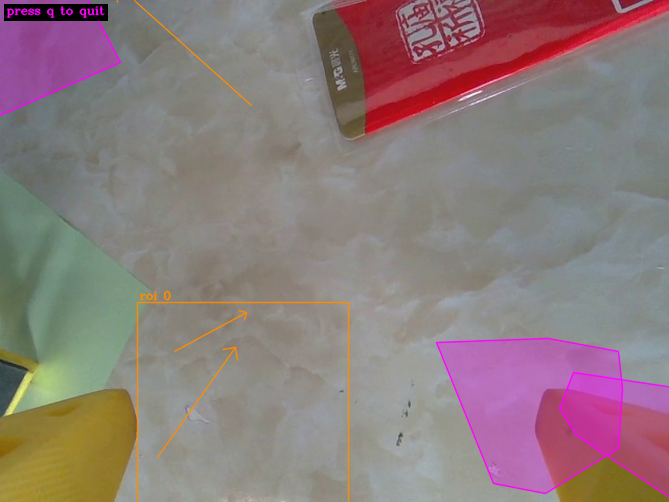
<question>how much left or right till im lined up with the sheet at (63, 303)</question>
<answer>left by 18.2 cm</answer>
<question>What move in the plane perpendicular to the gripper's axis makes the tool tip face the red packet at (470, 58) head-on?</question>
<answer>right by 6.2 cm, then up by 7.3 cm</answer>
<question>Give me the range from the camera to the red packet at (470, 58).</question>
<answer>18.7 cm</answer>
